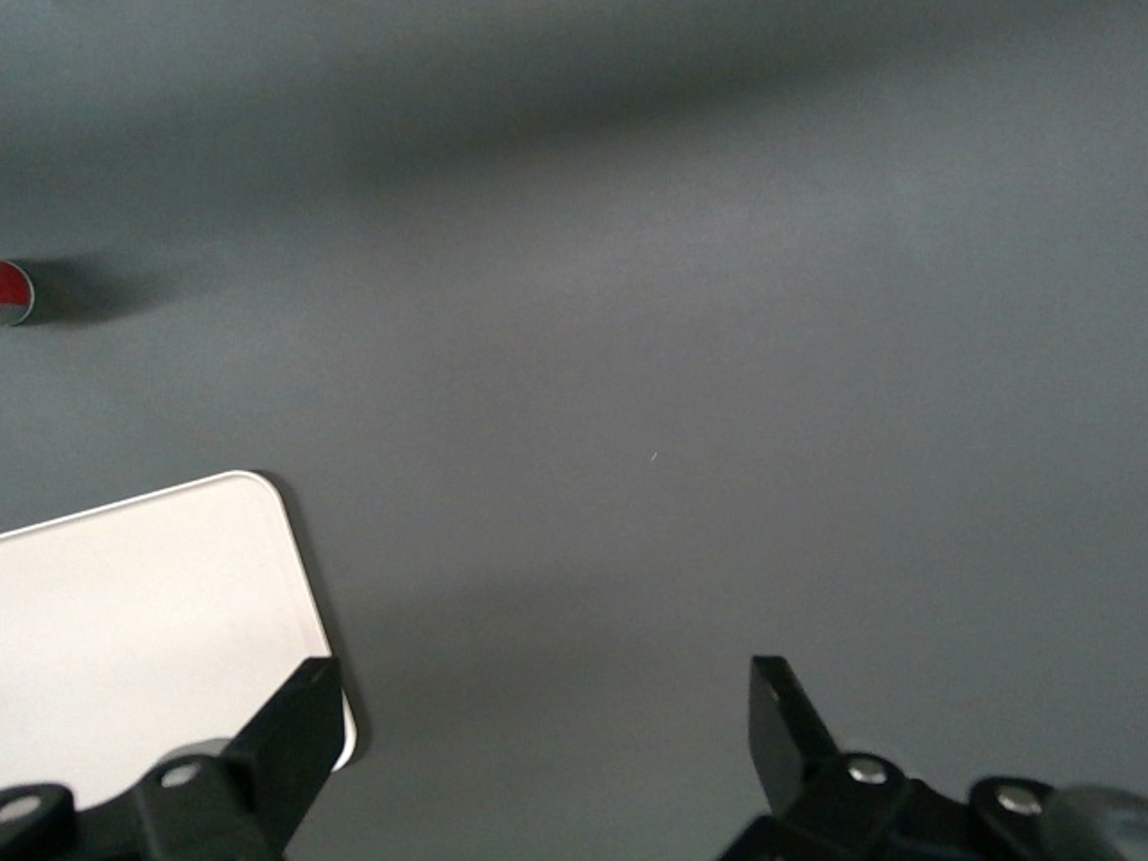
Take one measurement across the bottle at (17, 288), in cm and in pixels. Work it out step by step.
True size ≈ 4.5 cm
Edges: (17, 266), (17, 323)
Size in the image = 323 − 266 = 57 px
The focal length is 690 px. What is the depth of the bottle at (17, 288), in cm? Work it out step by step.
Depth = focal length × true size / size in the image = 690 × 4.5 / 57 = 54.5 cm
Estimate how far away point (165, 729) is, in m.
0.585
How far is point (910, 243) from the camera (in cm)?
54.3
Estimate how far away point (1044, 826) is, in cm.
8.3
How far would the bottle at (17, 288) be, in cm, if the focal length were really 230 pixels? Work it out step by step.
Depth = focal length × true size / size in the image = 230 × 4.5 / 57 = 18.2 cm
